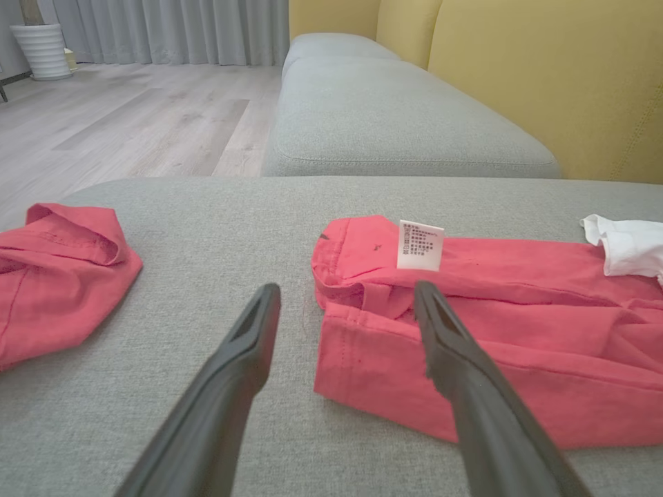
**Which one is deeper in the image, the point at column 364, row 456 or the yellow backrest seen at column 592, row 83?**
The yellow backrest seen at column 592, row 83

